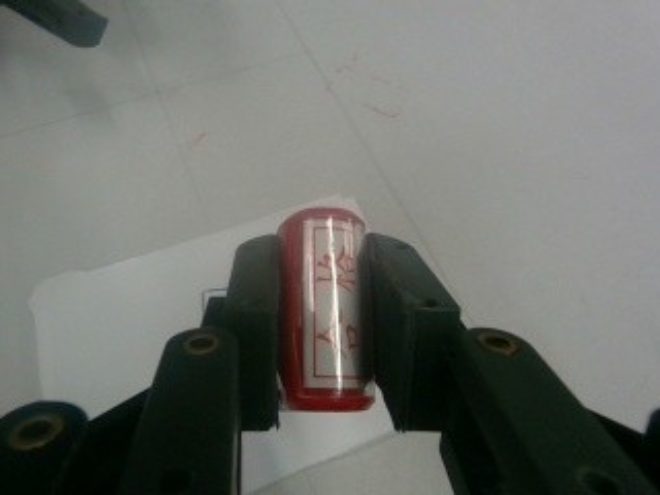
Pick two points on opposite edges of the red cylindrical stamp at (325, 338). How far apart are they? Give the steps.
Actual span ≈ 4.0 cm
Edge pixels: (324, 209), (327, 409)
Apparent span = √((327 − 324)² + (409 − 209)²) = 200 px
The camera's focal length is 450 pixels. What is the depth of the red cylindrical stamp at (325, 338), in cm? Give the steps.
Distance from the camera = focal length × actual span ÷ apparent span = 450 × 4.0 ÷ 200 = 9.0 cm
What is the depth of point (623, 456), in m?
0.049
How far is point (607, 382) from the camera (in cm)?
18.5
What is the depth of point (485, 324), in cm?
19.5
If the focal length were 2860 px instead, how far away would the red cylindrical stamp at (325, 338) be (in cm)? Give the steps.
Distance from the camera = focal length × actual span ÷ apparent span = 2860 × 4.0 ÷ 200 = 57.2 cm
